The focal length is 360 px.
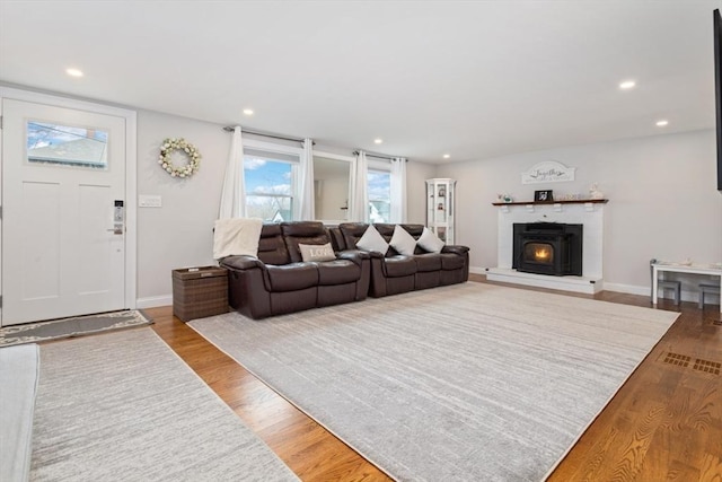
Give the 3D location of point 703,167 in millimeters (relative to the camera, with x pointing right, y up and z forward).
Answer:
(4609, 987, 4805)

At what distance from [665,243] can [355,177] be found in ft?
15.7

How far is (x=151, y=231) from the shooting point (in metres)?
4.26

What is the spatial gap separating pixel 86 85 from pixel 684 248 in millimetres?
7485

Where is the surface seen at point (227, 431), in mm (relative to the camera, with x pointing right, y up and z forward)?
(-637, -908, 1700)

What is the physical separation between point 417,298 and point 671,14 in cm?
354

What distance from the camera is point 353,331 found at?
3.28m

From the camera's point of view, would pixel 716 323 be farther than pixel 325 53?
Yes

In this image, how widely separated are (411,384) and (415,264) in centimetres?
305

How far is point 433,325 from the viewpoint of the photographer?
3.48 metres

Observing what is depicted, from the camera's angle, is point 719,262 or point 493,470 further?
point 719,262

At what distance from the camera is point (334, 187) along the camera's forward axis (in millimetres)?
6258

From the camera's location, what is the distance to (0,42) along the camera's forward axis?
2623 millimetres

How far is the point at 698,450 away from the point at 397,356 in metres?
1.65

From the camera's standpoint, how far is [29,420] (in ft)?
3.43

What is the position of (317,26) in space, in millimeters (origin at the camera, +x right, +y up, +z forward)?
(-291, 1436, 2391)

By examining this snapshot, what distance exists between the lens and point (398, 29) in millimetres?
2428

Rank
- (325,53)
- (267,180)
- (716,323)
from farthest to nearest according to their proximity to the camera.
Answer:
(267,180), (716,323), (325,53)

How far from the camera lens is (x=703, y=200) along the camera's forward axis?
15.8 ft

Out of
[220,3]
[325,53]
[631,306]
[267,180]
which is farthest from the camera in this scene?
[267,180]

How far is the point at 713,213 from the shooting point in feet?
15.6

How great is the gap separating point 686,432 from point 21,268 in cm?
528

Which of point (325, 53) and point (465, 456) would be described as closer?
point (465, 456)
